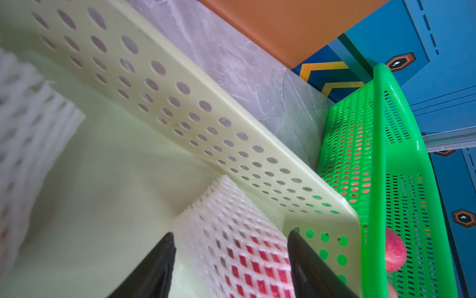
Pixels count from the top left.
How far from the tips of my gripper is the pale yellow basket at pixel (180, 108)?
=> 8.1 cm
